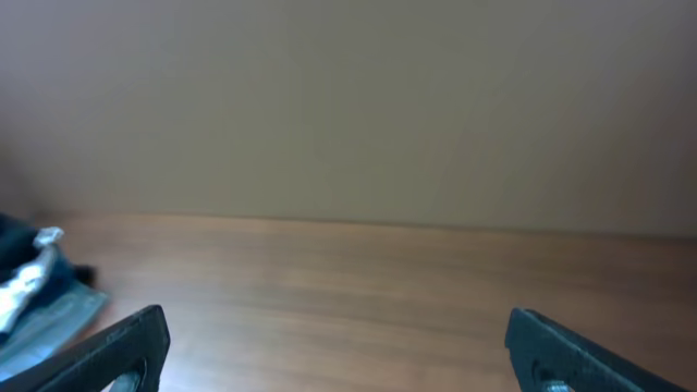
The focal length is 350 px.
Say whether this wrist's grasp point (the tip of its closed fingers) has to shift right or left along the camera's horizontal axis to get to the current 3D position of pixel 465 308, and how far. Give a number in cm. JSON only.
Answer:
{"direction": "right", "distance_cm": 18.3}

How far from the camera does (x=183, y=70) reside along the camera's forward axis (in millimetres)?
602

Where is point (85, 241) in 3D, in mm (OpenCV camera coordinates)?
(-588, 105, 792)

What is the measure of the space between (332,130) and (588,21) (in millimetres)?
385

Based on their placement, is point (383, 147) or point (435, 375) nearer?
point (435, 375)

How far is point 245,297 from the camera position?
0.602 meters

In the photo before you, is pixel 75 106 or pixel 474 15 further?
pixel 75 106

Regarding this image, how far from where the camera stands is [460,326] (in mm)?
511

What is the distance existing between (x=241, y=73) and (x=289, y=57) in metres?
0.092

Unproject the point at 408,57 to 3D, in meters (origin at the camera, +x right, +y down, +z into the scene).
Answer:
(0.092, -0.200, 0.511)

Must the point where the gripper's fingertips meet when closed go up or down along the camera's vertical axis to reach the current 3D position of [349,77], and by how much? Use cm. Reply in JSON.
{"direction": "up", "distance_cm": 21.7}

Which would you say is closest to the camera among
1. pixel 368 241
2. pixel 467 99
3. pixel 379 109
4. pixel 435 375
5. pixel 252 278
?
pixel 435 375

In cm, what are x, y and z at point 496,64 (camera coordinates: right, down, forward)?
(21.1, -18.2, 49.3)

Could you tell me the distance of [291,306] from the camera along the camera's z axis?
0.575 m

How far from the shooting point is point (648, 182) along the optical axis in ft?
1.799

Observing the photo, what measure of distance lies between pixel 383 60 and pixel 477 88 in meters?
0.144

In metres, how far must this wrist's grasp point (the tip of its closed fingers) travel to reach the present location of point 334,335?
0.461

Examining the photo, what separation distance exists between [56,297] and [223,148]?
36.7 centimetres

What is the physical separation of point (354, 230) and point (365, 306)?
19.0 centimetres

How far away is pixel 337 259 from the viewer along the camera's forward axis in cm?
65.3

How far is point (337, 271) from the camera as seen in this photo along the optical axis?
2.065 feet

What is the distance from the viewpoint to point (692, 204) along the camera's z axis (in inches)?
21.82

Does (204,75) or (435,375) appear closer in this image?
(435,375)

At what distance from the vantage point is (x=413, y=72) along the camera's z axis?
52.3 cm

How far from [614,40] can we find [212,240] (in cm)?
75.1

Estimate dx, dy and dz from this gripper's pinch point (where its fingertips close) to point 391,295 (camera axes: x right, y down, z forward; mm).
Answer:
(75, 128, 477)

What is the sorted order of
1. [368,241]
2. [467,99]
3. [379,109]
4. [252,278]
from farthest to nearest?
[368,241], [252,278], [379,109], [467,99]
